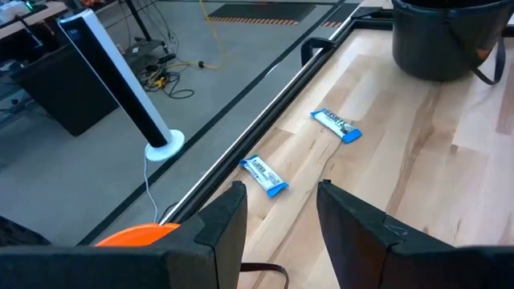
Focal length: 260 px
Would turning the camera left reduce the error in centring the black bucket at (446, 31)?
no
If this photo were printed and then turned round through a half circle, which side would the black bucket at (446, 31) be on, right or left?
left
